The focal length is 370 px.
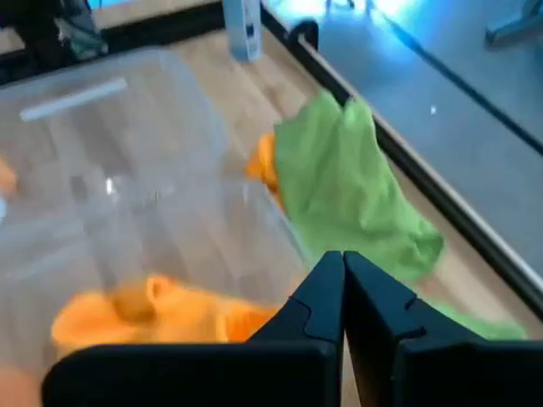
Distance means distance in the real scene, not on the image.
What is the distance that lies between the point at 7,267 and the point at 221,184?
0.862ft

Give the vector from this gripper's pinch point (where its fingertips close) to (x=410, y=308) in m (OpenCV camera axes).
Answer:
(0.005, 0.001, -0.039)

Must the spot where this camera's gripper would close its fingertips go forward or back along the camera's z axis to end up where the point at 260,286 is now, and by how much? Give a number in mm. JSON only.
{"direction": "forward", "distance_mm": 323}

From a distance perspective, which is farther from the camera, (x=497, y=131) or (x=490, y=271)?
(x=497, y=131)

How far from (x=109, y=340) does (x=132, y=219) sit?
0.20 meters

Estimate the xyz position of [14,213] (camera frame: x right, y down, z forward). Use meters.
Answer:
(-0.322, 0.012, 0.497)

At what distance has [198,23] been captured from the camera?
0.71 meters

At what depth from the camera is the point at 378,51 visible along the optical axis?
6.988 feet

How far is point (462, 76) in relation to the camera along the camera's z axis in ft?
6.50

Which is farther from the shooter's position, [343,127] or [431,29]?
[431,29]

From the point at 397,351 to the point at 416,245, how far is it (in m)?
0.41

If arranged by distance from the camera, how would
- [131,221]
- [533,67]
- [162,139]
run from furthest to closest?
[533,67] > [162,139] > [131,221]

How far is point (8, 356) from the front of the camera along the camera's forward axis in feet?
1.31

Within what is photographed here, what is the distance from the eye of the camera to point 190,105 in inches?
23.67

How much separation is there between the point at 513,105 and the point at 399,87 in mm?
613

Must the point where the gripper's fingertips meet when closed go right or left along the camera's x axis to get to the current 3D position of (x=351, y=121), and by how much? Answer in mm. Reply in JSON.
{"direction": "right", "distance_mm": 75}

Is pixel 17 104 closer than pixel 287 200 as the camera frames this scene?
No

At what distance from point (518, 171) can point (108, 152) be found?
1.74 meters

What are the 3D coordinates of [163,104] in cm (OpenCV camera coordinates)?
(-16.9, -15.7, 60.4)

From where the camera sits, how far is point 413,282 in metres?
0.42

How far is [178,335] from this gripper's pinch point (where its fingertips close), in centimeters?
22.3

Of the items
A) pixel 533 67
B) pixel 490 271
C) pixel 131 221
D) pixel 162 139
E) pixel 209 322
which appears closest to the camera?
pixel 209 322

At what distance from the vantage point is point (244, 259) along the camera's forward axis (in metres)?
0.45

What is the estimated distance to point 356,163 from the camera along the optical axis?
0.42m

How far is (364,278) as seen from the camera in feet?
0.27

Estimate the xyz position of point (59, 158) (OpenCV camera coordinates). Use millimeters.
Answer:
(-294, -62, 545)

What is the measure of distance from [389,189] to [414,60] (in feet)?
6.40
